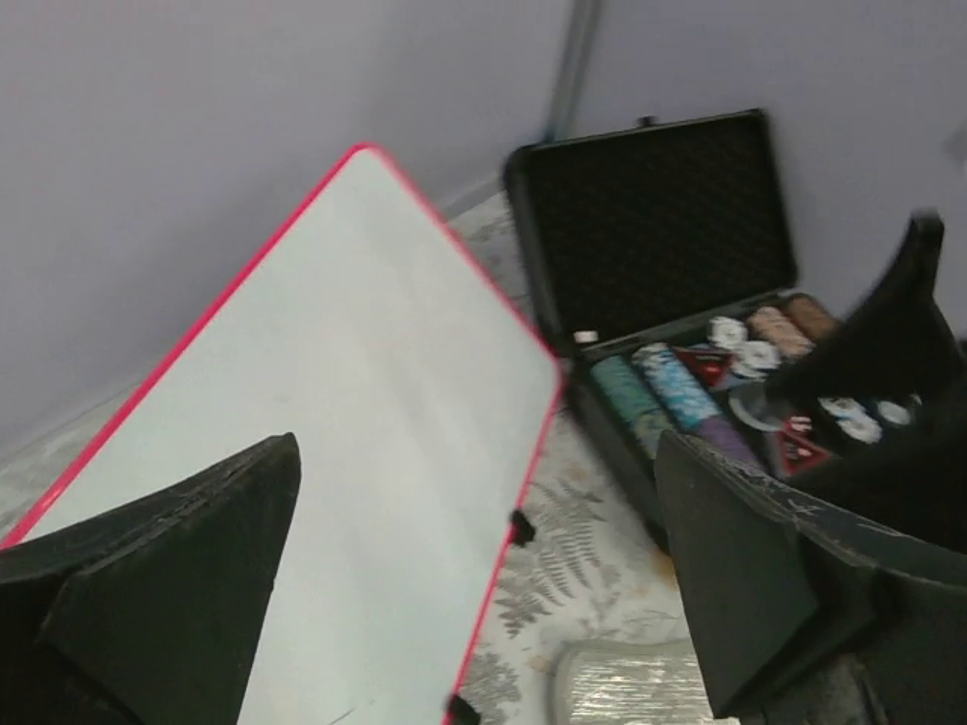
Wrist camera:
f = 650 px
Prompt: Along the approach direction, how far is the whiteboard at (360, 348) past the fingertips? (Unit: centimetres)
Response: 23.9 cm more.

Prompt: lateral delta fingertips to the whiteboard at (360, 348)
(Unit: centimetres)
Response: About 8.8 cm left.

